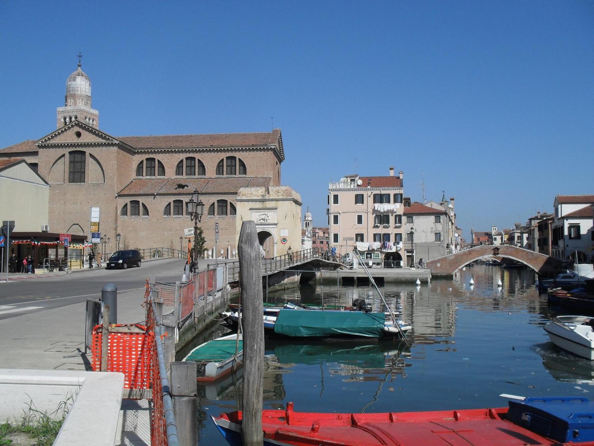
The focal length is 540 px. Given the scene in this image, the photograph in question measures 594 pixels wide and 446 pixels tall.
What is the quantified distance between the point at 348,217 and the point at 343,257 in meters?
6.23

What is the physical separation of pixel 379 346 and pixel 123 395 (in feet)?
42.9

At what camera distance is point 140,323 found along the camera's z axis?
12.6 metres

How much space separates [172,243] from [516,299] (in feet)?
102

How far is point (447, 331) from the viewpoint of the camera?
2270 cm

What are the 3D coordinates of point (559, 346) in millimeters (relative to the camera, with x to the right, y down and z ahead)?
(8934, 4197, 18281)

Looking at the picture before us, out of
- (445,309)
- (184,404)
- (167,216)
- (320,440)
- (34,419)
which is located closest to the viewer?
(184,404)

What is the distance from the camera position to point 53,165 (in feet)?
176

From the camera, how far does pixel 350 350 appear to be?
1867 centimetres

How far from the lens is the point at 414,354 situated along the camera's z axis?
58.4 ft

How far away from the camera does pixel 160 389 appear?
4.89m

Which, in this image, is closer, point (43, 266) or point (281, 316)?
point (281, 316)

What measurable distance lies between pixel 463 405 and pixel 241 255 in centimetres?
749

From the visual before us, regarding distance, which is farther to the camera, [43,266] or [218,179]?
[218,179]

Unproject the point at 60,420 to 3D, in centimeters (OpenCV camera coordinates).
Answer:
(-257, 215, 586)

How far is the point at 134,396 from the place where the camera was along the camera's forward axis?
7.36m

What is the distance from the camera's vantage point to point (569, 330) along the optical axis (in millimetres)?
17719

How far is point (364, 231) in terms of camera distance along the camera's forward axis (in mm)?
62531

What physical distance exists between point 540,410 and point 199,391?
7.61 metres

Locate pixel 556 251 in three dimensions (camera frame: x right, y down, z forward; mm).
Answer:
(32148, 3556, 66688)

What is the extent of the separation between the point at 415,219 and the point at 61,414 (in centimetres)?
6474

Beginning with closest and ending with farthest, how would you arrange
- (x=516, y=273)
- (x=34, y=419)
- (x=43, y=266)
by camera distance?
(x=34, y=419) < (x=43, y=266) < (x=516, y=273)

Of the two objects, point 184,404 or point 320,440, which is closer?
point 184,404
